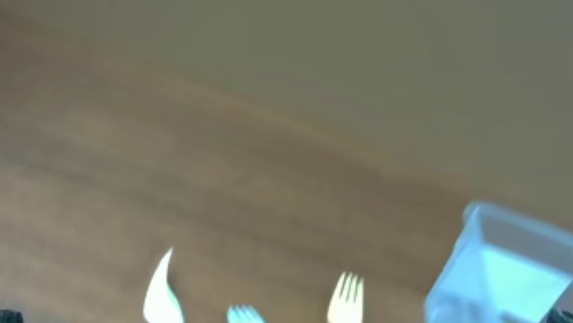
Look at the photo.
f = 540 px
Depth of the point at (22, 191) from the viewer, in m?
0.409 metres
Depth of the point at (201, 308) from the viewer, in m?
0.373 metres
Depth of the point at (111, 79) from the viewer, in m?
0.595 metres
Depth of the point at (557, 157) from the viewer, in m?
0.629 metres
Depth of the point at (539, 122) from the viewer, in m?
0.612 metres
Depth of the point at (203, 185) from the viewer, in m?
0.488 metres
